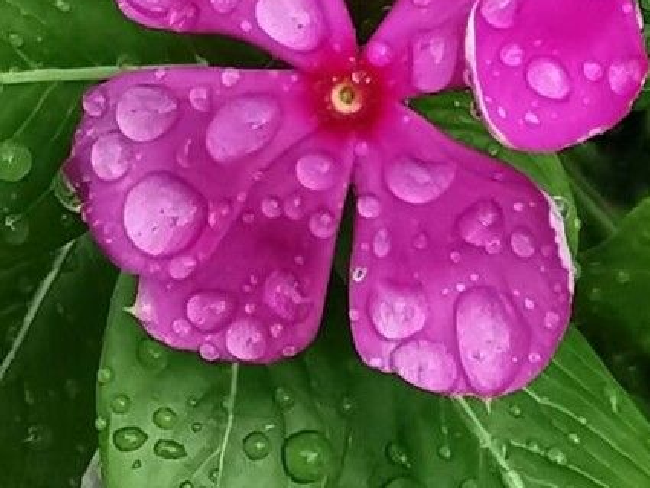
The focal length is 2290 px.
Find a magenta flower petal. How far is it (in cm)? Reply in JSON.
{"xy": [455, 265], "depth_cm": 14.3}
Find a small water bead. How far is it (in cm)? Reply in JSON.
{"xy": [162, 214], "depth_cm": 14.1}
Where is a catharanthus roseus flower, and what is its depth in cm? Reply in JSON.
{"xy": [297, 130], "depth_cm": 14.4}
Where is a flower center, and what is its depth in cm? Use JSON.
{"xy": [349, 92], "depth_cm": 14.3}
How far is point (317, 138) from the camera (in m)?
0.14
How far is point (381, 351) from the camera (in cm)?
14.2
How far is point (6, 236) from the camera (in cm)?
16.0
